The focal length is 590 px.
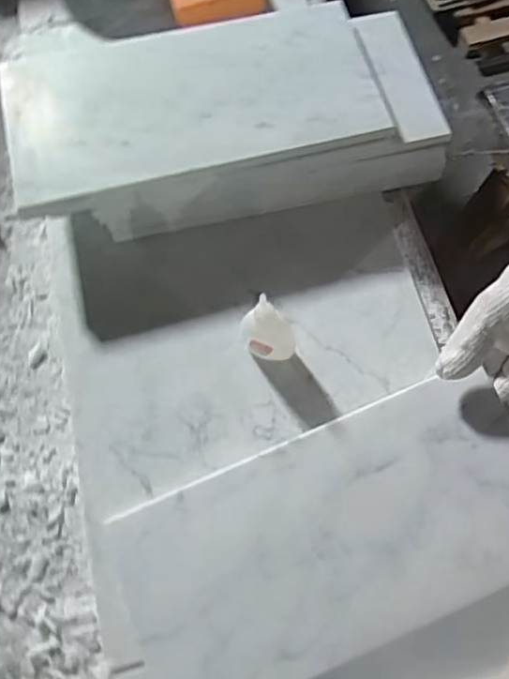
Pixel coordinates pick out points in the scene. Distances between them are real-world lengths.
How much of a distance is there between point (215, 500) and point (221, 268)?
0.713ft

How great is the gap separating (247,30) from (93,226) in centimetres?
21.9

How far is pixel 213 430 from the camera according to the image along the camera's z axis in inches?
18.76

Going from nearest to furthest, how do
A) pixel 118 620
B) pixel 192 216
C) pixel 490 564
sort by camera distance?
pixel 490 564 < pixel 118 620 < pixel 192 216

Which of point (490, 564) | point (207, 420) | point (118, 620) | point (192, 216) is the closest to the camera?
point (490, 564)

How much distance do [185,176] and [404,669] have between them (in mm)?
394

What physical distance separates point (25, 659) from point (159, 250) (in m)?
0.333

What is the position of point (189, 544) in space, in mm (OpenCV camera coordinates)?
(-43, 145, 426)

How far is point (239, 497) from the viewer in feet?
1.416

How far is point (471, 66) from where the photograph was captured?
1606 mm

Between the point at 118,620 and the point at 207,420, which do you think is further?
the point at 207,420

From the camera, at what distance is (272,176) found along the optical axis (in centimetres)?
49.8

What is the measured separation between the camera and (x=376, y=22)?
54.7cm

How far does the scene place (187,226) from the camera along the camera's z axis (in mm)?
541

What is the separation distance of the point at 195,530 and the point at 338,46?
1.374 feet

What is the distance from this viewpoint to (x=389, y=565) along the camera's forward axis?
401 millimetres

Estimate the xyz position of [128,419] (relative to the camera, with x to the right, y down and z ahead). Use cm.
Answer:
(-9.7, 6.4, 48.6)

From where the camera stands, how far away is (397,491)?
415 millimetres

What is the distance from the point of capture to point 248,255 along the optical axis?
55.3cm

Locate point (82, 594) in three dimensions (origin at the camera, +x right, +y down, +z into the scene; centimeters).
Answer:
(-12.4, 18.6, 45.0)

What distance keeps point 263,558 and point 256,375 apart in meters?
0.142

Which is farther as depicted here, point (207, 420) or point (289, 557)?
point (207, 420)

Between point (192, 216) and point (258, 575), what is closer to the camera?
point (258, 575)
